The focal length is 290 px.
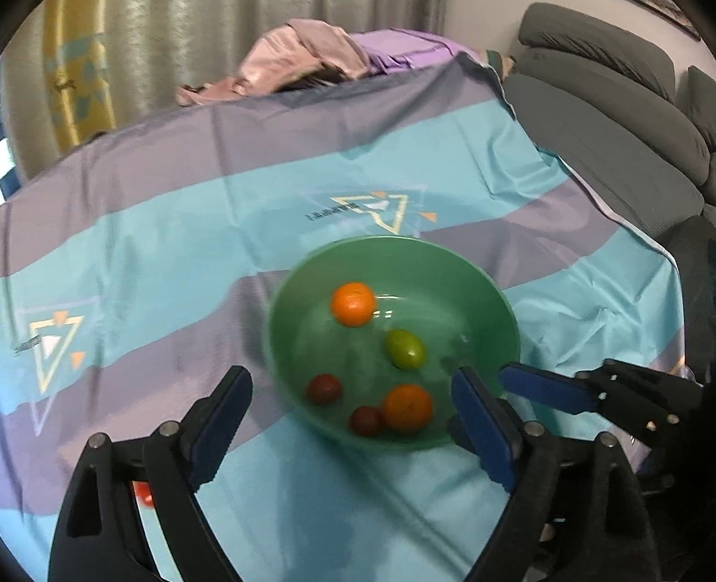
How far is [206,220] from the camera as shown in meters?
0.390

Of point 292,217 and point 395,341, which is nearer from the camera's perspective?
point 395,341

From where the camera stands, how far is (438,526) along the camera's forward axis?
161 millimetres

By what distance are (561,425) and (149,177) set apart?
24.66 inches

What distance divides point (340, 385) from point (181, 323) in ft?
0.647

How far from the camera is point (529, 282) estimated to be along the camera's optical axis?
14.72 inches

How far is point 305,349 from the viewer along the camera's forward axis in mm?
263

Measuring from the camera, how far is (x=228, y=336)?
0.244 meters

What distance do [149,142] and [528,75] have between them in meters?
0.967

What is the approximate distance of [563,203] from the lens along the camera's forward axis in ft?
1.528

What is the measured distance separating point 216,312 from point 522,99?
840 mm

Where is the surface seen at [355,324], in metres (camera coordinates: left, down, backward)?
(0.003, 0.034, -0.289)

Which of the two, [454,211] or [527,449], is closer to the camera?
[527,449]

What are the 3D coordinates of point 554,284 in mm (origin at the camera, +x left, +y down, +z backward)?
(-312, -10, -378)

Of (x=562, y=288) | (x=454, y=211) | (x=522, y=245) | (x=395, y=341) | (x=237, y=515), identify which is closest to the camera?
(x=237, y=515)

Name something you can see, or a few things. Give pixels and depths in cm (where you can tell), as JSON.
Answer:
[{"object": "green fruit", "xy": [404, 348], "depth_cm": 25.8}, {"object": "green bowl", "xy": [506, 298]}, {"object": "orange", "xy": [353, 304], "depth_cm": 28.0}]

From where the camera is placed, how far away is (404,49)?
1.350 feet

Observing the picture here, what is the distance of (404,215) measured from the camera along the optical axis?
0.451 m
